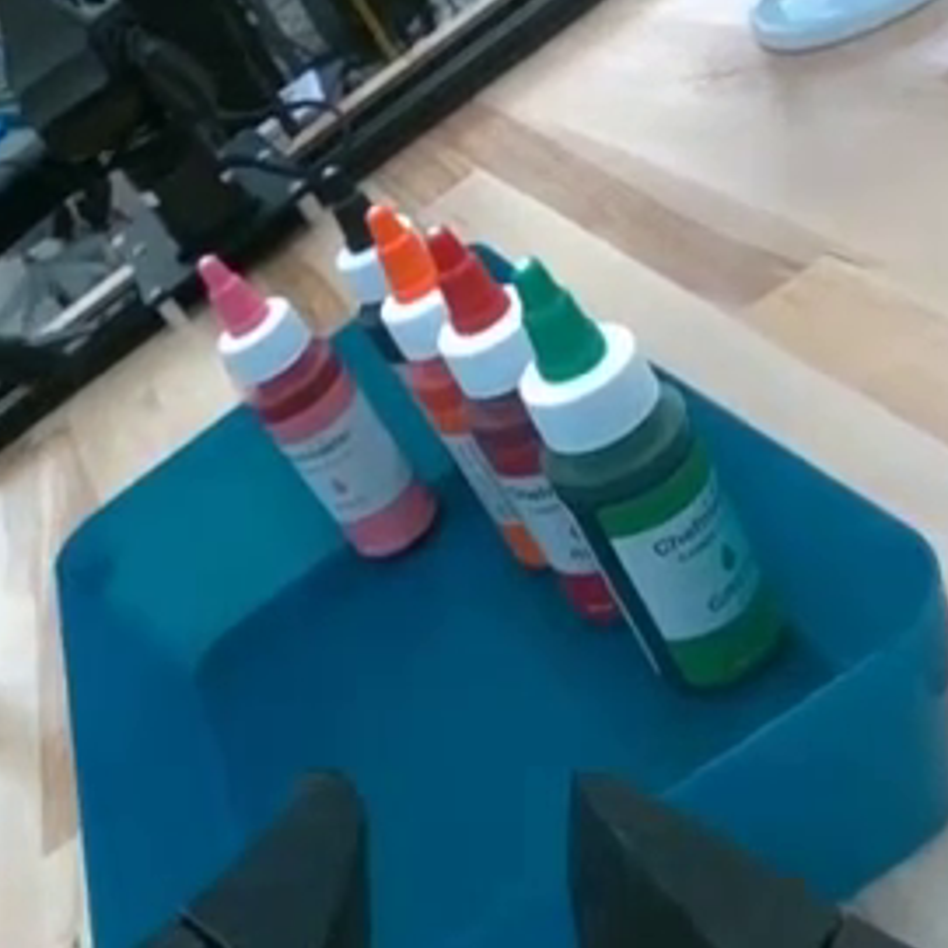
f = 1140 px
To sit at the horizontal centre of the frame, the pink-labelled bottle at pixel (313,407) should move right.
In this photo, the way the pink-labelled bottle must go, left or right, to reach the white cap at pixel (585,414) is right.
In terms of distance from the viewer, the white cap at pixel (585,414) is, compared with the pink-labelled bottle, closer.
